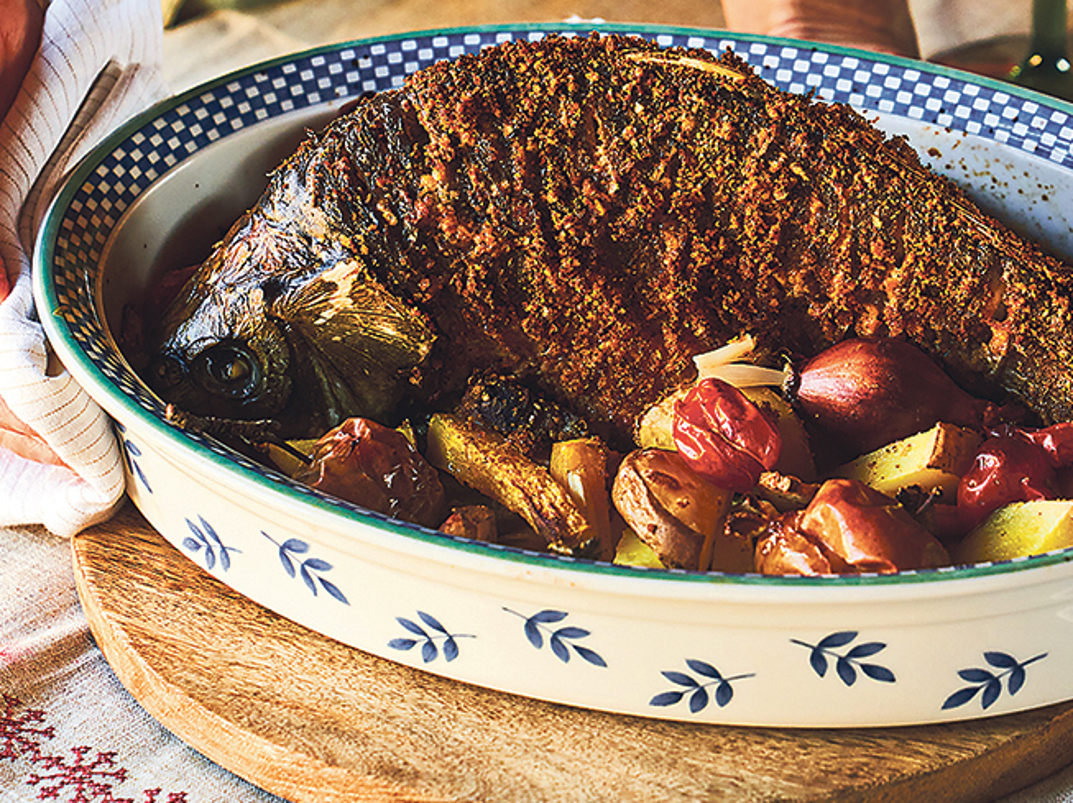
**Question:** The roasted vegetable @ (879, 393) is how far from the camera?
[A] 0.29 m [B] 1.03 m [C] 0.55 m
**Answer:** C

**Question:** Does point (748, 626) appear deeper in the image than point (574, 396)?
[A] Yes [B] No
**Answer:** B

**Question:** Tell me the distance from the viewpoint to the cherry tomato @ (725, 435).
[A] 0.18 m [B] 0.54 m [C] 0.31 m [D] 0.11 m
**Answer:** B

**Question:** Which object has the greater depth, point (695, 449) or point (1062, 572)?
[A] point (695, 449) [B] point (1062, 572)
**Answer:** A

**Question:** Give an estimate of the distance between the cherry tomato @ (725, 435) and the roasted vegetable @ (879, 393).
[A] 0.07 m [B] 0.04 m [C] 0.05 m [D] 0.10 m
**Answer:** C

